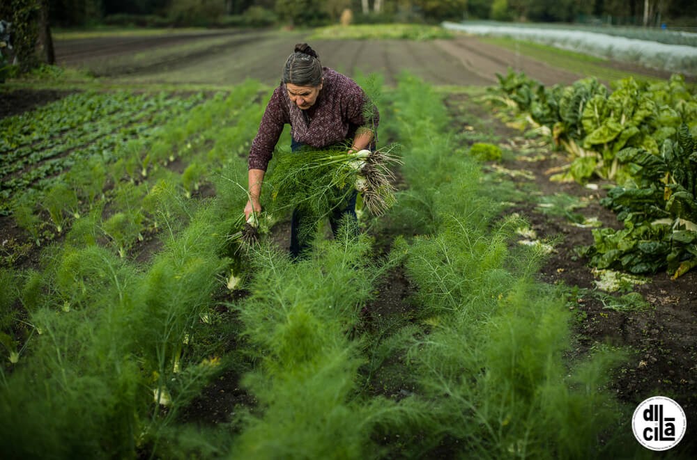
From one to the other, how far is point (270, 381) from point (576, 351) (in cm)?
218

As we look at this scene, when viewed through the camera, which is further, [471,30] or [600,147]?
[471,30]

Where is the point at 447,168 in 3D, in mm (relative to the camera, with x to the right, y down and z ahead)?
(1078, -673, 5672)

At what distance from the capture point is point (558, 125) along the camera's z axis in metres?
8.16

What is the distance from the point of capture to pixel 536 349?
2418 millimetres

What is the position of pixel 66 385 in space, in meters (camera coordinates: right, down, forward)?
(-1.21, 0.67, 2.25)

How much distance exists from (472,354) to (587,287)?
92.9 inches

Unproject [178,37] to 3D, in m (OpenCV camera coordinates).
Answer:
(-10.49, -11.93, 32.31)

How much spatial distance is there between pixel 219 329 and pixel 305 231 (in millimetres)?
932

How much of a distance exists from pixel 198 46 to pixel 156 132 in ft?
62.8

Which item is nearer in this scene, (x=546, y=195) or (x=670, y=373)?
(x=670, y=373)

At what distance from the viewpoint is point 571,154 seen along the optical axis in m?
8.20

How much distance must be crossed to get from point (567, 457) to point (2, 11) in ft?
61.8

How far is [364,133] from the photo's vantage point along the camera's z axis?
3732 millimetres

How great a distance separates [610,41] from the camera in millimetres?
19109

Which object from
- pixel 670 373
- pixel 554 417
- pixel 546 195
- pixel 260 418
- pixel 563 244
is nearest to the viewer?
pixel 554 417

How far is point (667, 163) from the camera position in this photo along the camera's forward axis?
5078 mm

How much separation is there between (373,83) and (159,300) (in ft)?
8.40

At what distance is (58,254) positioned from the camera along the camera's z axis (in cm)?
400

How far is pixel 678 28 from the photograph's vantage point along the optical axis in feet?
83.0

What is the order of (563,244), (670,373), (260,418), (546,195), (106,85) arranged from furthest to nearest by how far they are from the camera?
1. (106,85)
2. (546,195)
3. (563,244)
4. (670,373)
5. (260,418)

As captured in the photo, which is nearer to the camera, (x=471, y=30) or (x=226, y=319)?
(x=226, y=319)

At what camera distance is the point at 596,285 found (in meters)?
4.46
